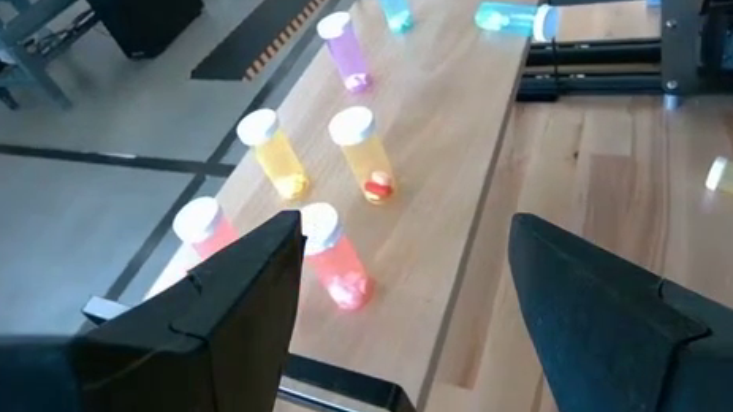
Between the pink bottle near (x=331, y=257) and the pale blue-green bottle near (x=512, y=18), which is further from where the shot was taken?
pale blue-green bottle
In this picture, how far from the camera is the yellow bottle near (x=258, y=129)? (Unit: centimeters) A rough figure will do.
32
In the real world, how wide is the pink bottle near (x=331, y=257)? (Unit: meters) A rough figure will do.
0.02
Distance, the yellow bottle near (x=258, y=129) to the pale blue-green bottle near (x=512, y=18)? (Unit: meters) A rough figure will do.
0.23
